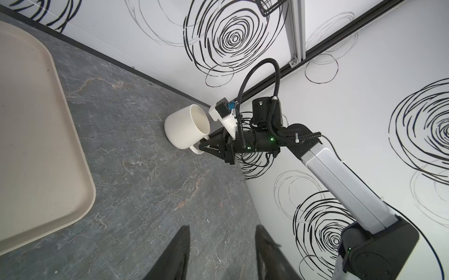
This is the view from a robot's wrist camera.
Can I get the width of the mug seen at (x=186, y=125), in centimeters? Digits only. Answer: 11.8
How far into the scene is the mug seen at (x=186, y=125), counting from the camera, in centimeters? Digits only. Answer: 37.0
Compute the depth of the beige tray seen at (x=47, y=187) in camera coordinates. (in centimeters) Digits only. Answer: 19.1
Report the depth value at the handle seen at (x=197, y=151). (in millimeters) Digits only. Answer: 473
